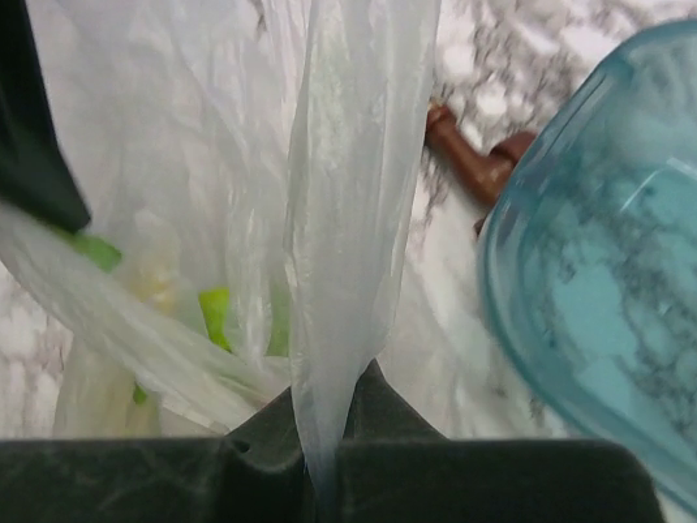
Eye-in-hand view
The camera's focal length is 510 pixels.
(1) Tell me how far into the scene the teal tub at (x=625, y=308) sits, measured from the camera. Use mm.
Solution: Somewhere near 289 millimetres.
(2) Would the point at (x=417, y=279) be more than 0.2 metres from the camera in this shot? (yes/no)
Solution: yes
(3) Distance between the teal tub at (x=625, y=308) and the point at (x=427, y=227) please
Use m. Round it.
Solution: Close to 0.12 metres.
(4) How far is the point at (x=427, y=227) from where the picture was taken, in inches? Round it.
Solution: I'd say 12 inches.
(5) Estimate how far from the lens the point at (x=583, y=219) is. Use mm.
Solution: The camera is 314 millimetres from the point at (x=583, y=219).
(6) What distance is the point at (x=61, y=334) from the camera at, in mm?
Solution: It's about 285 millimetres away.
